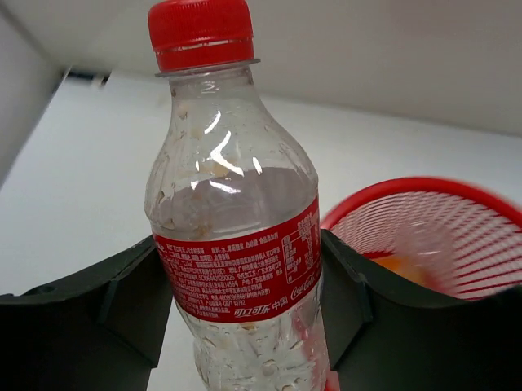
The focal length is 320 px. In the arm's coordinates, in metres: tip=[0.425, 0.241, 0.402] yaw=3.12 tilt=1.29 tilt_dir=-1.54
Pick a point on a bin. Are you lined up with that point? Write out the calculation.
Bin: pixel (440, 229)
Going straight down, the gripper lands at: (247, 235)
Gap right in the image ≈ 0.183 m
Gap up in the image ≈ 0.073 m
Image right, in the arm's axes = (cos(yaw), sin(yaw)) = (cos(3.12), sin(3.12)) = (-1.000, 0.022)
Image up, in the arm's axes = (-sin(yaw), cos(yaw)) = (-0.022, -1.000)
Move = gap right × image right + gap up × image up = 0.183 × (-1.000, 0.022) + 0.073 × (-0.022, -1.000) = (-0.185, -0.069) m
Goal = tip + move = (0.425, 0.241) + (-0.185, -0.069) = (0.240, 0.172) m
Distance to move = √((-0.185)² + (-0.069)²) = 0.197 m
Lined up (within 0.02 m)? 0.197 ≥ 0.02, so no
